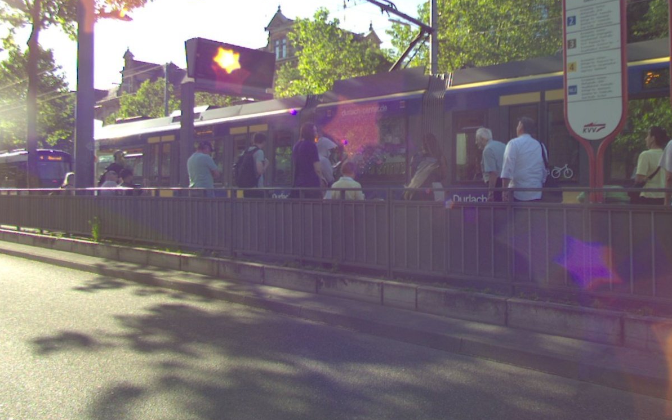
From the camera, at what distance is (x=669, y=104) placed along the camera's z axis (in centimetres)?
429

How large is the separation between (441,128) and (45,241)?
332 inches

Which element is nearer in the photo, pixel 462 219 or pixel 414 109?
pixel 462 219

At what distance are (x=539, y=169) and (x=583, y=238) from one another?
1867 millimetres

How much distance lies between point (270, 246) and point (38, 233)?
26.3ft

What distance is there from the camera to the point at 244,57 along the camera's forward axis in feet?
33.6

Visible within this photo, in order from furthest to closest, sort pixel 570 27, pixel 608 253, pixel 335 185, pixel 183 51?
pixel 183 51 → pixel 335 185 → pixel 570 27 → pixel 608 253

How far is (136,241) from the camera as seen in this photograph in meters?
9.91

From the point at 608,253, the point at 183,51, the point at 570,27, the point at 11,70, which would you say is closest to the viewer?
the point at 608,253

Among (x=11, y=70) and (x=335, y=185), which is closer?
(x=335, y=185)

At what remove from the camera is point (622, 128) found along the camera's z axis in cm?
436

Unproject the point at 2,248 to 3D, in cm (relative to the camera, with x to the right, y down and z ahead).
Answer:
(-743, 80, 1364)

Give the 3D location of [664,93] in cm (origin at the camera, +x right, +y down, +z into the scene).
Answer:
(262, -89, 418)

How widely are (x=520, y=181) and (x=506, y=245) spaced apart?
4.47 feet

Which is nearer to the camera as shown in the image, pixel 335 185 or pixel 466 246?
pixel 466 246

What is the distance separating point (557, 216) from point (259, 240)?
4.08 meters

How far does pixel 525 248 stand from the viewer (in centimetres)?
482

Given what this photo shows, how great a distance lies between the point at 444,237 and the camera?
5412 millimetres

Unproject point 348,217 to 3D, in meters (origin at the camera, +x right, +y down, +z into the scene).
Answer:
(0.15, 0.07, 6.32)

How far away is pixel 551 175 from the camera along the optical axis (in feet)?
20.7

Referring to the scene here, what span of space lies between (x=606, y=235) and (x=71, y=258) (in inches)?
383

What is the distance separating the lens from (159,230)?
30.6ft

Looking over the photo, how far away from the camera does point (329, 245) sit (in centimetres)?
658
